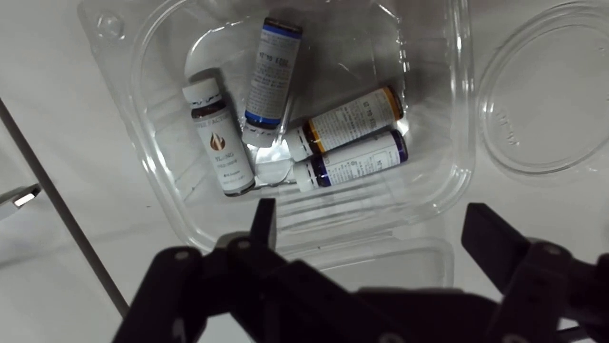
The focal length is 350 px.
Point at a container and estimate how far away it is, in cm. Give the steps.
Position in the image: (377, 43)
Edge pixels: (127, 130), (474, 130)
Size in pixels = 474 − 127 = 347 px
Real size ≈ 24.7 cm
Depth = focal length × real size / size in pixels = 350 × 24.7 / 347 = 24.9 cm
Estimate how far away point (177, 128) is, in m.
0.242
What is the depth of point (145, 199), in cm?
26.2
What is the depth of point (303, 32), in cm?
22.4
